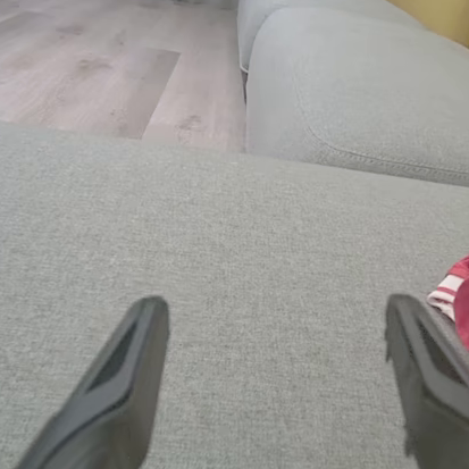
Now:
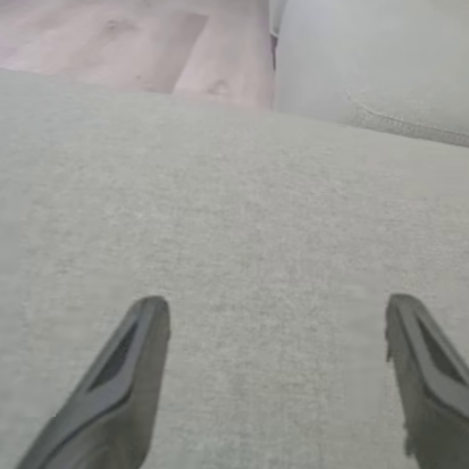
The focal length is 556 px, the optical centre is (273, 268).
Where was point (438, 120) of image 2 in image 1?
[399, 154]
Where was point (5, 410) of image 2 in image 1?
out of view
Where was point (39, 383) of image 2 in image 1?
[22, 420]
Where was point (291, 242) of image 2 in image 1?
[254, 280]
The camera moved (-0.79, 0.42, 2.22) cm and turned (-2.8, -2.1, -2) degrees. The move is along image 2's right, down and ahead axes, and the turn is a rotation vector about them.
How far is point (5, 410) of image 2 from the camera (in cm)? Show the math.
Match in image 1: out of view, so can't triangulate
Estimated depth ≈ 17.0 cm
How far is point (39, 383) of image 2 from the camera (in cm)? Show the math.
Match in image 1: (22, 420)
Lens distortion: small
With the camera's turn undone = (22, 420) rotated by (2.8, 2.1, 2) degrees = (44, 381)
Shift in x = 44 − 39 = 5 px, too small to triangulate
Estimated depth ≈ 17.8 cm
